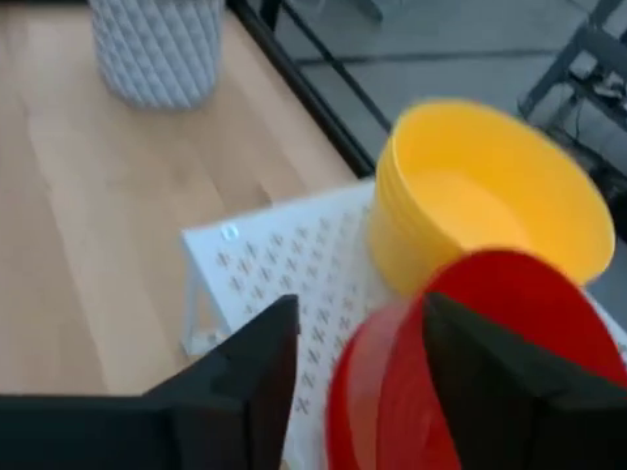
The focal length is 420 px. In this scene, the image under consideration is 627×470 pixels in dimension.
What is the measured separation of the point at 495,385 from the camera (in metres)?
0.07

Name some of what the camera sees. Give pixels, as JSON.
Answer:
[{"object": "red bowl", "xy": [534, 295]}]

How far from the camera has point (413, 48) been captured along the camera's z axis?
2651 mm

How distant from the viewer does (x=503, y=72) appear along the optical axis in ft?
9.18

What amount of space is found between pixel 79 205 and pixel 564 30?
14.249 ft

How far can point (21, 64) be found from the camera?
0.45m

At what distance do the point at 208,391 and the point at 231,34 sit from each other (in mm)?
628

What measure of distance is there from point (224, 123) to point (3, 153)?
0.21 m

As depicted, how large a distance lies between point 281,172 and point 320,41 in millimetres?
2197

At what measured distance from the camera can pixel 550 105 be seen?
2.62 meters

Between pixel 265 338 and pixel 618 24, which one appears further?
pixel 618 24

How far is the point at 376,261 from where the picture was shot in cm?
23.2

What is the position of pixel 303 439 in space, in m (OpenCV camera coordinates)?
(-0.004, 0.083, 0.170)

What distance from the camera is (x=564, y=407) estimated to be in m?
0.05

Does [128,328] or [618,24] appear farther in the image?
[618,24]

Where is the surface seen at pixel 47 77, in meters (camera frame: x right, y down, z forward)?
(-0.284, -0.168, 0.449)

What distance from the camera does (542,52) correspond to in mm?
3174

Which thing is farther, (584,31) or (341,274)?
(584,31)
